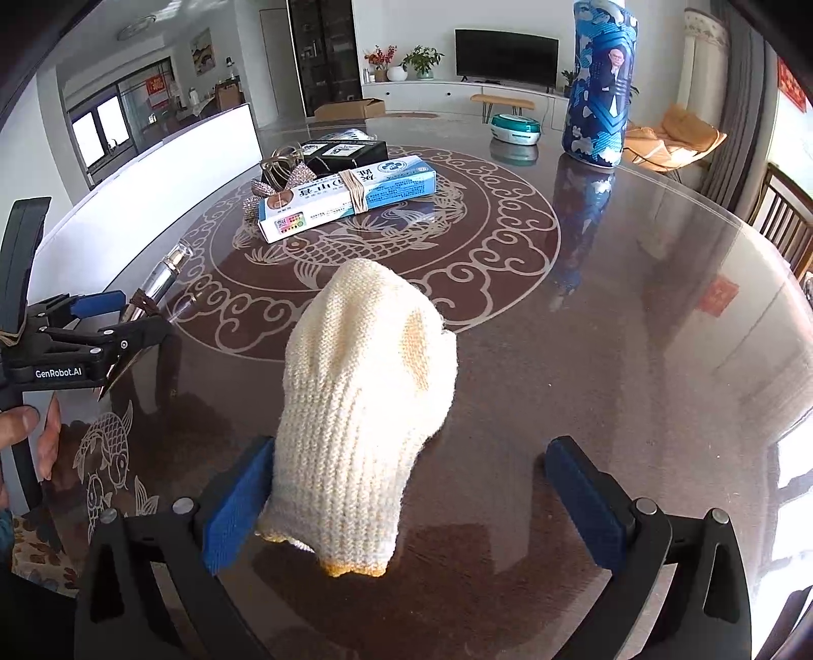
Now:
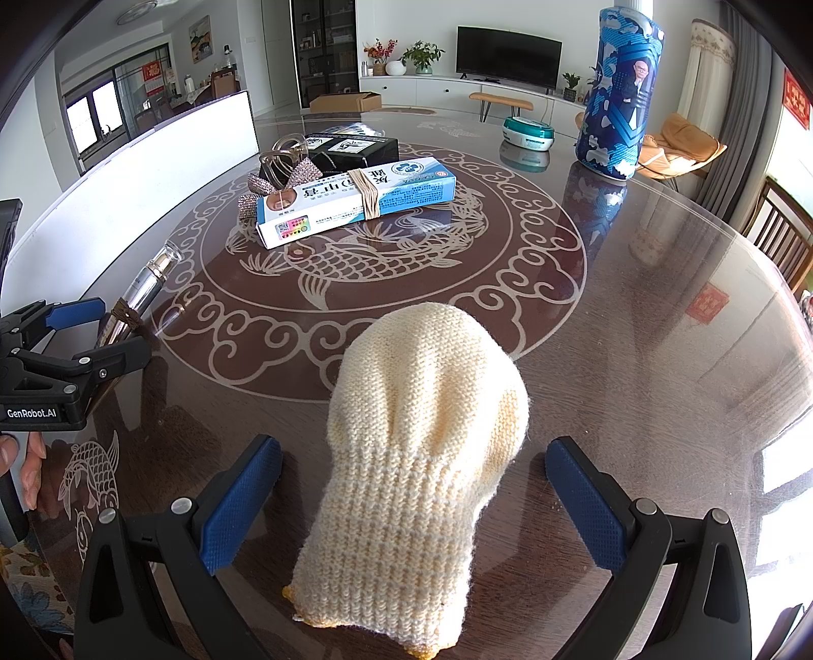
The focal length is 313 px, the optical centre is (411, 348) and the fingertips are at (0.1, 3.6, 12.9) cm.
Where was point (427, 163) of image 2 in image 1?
[410, 160]
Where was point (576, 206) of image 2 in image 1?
[567, 196]
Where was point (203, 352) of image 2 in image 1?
[210, 329]
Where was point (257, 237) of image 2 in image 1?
[260, 234]
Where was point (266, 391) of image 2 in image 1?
[262, 355]
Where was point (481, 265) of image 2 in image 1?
[456, 246]
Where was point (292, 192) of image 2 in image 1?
[289, 193]
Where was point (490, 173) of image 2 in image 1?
[475, 167]
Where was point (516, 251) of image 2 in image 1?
[490, 233]
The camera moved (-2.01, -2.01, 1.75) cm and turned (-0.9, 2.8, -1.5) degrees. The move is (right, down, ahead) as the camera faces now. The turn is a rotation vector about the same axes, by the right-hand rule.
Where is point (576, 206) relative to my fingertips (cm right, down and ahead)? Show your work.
Match in image 1: (567, 196)
Lens distortion: too large to triangulate
Depth by eye ≈ 23.8 cm
Right of the camera ≈ 15.2 cm
Down from the camera ≈ -13.1 cm
Offset = (right, down, depth) - fingertips = (15.2, -13.1, 23.8) - (0.1, 3.6, 12.9) = (15.1, -16.7, 10.9) cm
Is that point where the fingertips would close? no
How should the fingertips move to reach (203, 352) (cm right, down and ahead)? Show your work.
Match in image 1: (210, 329)
Lens distortion: too large to triangulate
Depth by eye ≈ 14.2 cm
Right of the camera ≈ -11.3 cm
Down from the camera ≈ 0.2 cm
Offset = (right, down, depth) - fingertips = (-11.3, 0.2, 14.2) - (0.1, 3.6, 12.9) = (-11.4, -3.4, 1.3) cm
Is that point where the fingertips would close? no
